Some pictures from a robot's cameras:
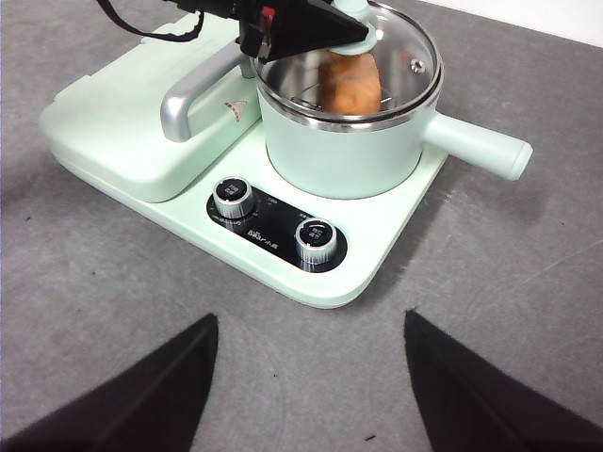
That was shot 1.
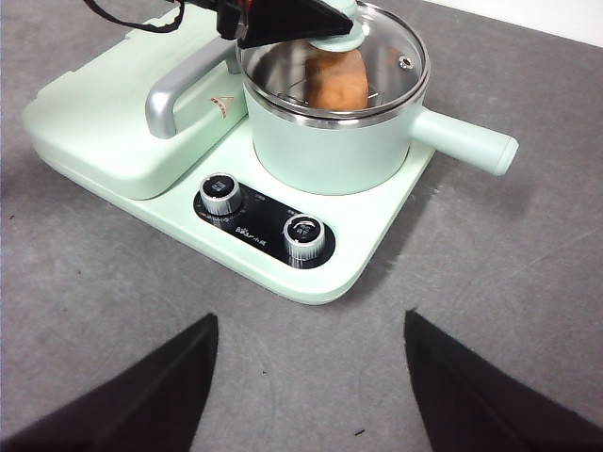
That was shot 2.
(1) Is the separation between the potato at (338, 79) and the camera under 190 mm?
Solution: Nope
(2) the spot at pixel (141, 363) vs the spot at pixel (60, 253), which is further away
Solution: spot at pixel (60, 253)
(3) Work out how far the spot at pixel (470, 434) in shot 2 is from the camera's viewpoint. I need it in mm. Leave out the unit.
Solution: 81
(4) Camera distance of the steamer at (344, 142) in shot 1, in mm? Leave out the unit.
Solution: 326
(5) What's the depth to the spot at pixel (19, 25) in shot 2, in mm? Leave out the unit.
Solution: 652
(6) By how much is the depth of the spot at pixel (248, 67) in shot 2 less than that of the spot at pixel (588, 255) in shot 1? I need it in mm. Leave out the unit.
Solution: 54
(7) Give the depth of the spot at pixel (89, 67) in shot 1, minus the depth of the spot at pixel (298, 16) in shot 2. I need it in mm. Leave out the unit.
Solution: 284
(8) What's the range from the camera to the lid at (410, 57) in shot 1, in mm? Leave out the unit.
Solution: 362
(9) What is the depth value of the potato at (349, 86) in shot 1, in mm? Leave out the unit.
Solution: 349
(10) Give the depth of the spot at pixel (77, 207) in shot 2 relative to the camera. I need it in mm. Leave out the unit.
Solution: 443
